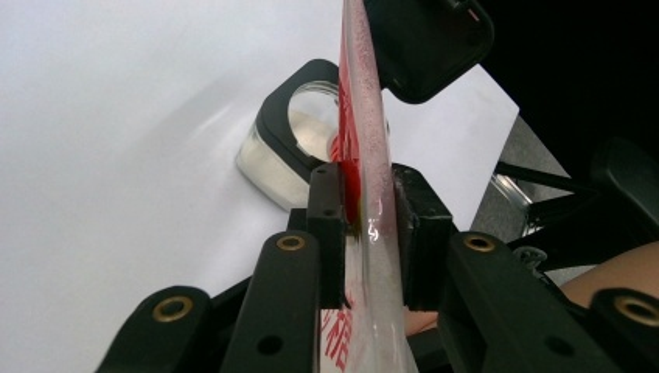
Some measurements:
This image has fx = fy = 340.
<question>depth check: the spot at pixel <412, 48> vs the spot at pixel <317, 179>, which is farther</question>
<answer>the spot at pixel <412, 48></answer>
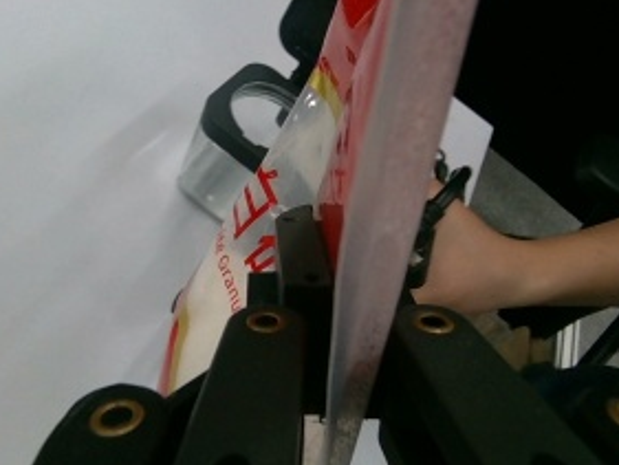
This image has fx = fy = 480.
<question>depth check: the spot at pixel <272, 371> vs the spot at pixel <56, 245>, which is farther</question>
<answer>the spot at pixel <56, 245></answer>
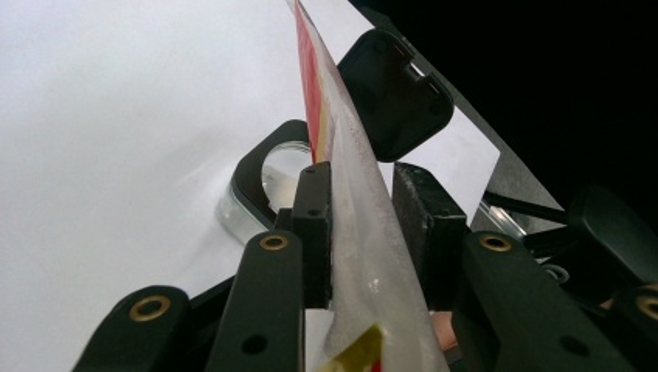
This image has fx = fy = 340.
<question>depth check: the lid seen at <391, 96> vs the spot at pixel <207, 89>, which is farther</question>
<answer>the spot at pixel <207, 89></answer>
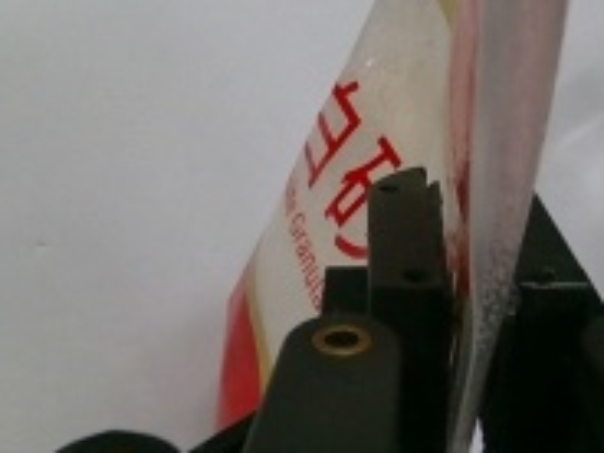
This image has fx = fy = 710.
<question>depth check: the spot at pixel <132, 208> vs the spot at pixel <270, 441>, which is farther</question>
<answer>the spot at pixel <132, 208></answer>
